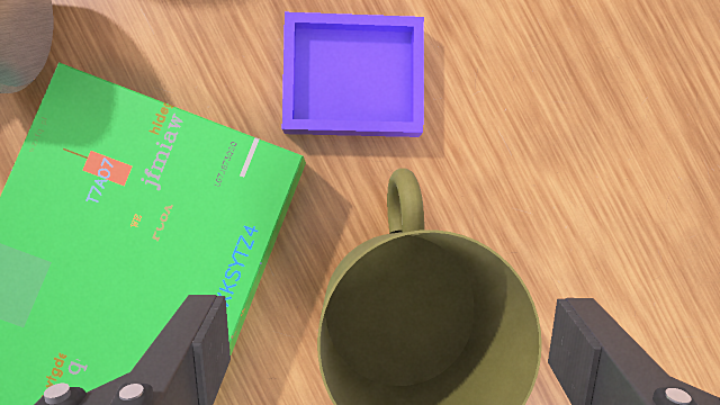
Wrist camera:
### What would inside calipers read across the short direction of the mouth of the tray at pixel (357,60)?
About 56 mm

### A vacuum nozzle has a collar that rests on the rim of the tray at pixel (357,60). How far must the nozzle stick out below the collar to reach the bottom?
About 9 mm

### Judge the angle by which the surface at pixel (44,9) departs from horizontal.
About 90 degrees

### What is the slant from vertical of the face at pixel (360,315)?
About 90 degrees

